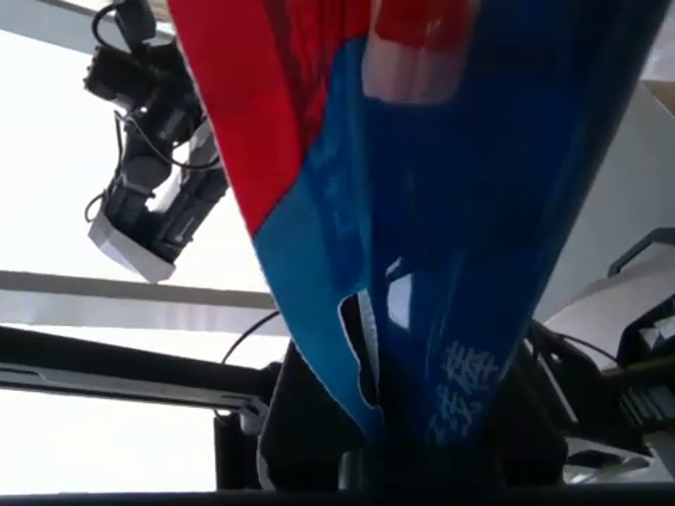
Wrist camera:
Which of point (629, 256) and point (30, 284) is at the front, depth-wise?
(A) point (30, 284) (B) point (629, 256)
B

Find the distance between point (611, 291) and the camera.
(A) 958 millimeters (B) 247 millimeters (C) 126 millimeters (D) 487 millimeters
A

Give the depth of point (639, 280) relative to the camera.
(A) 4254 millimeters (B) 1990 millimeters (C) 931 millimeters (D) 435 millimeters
C

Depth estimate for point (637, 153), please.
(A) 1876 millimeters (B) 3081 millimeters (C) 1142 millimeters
C

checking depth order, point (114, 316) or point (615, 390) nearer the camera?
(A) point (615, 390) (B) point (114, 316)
A

